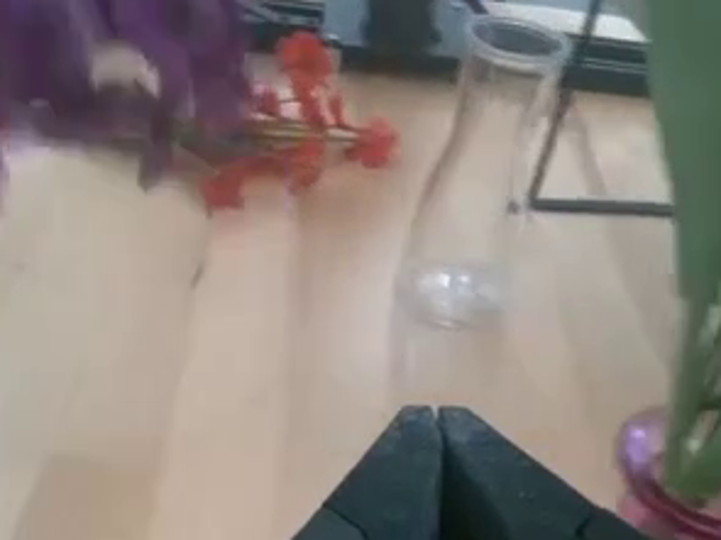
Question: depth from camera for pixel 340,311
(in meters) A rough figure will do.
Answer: 0.40

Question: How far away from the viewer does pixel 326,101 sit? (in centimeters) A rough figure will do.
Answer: 51

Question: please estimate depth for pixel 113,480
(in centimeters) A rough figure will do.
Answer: 30

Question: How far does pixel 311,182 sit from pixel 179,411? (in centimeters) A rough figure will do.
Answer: 20

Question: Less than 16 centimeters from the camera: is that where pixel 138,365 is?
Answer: No.

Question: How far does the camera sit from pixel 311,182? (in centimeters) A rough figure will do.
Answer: 49

